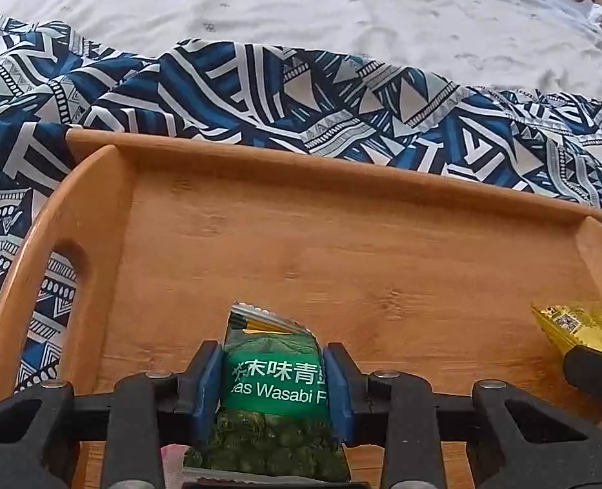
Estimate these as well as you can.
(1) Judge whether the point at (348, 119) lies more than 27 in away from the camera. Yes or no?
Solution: No.
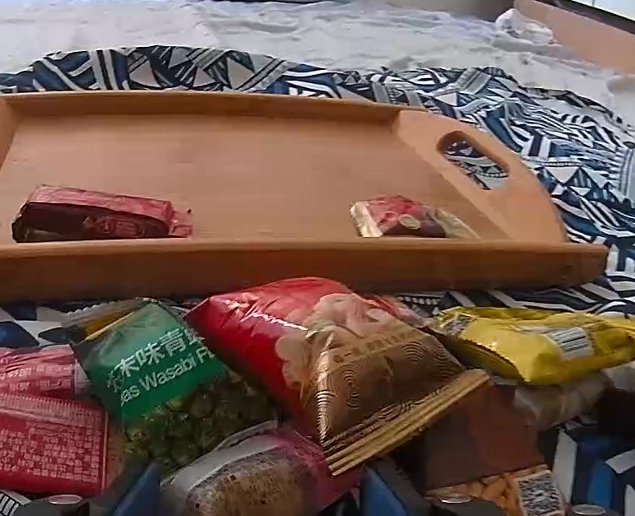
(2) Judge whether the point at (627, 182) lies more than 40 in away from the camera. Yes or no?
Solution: No.
